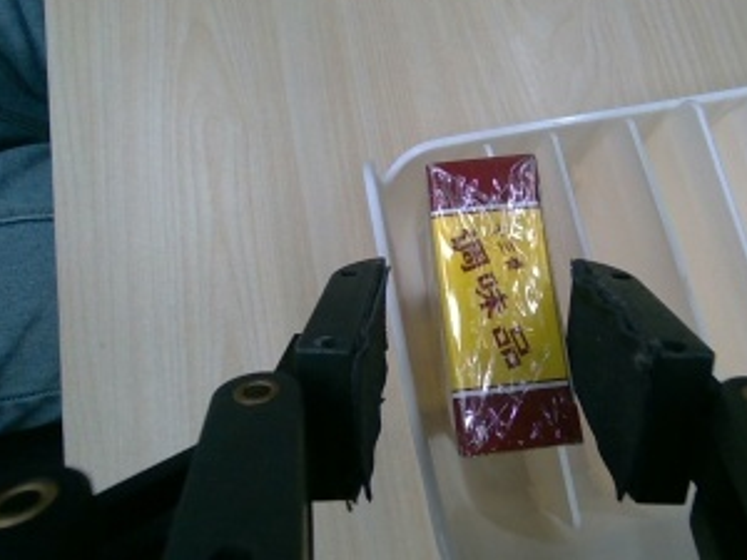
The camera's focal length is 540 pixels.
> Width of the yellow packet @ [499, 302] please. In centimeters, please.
2.5 cm
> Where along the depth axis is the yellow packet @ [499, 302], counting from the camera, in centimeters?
12.1 cm
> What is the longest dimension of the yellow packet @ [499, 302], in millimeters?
68 mm
